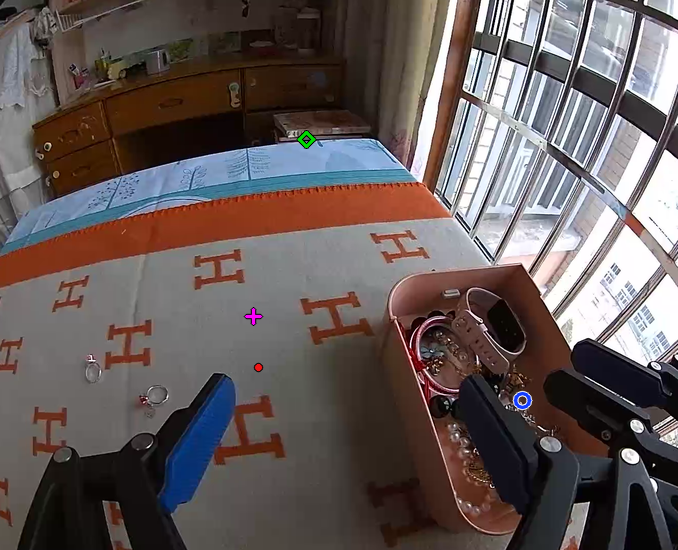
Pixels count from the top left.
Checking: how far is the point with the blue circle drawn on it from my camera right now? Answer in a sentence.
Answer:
From the viewpoint of this photo, the point with the blue circle drawn on it is 19.4cm away.
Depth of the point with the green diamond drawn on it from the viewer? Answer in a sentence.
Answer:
The point with the green diamond drawn on it lies at roughly 80.1cm from the camera.
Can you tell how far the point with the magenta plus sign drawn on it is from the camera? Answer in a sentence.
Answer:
The camera is separated from the point with the magenta plus sign drawn on it by 23.9cm.
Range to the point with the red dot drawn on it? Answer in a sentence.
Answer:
Seen from the camera, the point with the red dot drawn on it lies at a depth of 21.0cm.
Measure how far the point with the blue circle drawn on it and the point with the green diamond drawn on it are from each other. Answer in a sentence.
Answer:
distance from the point with the blue circle drawn on it to the point with the green diamond drawn on it is roughly 79.7cm
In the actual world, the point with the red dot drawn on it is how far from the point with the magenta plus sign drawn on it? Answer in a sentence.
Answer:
Measured in 3D, the distance from the point with the red dot drawn on it to the point with the magenta plus sign drawn on it is 4.5cm.
